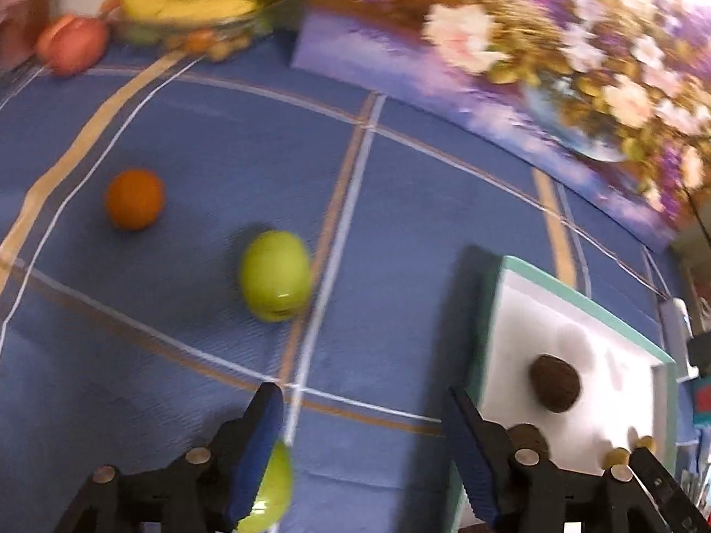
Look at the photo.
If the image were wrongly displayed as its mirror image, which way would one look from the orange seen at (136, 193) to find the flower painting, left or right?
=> left
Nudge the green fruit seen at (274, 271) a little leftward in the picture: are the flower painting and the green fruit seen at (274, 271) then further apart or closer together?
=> further apart
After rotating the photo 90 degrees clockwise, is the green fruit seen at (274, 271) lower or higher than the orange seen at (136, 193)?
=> lower
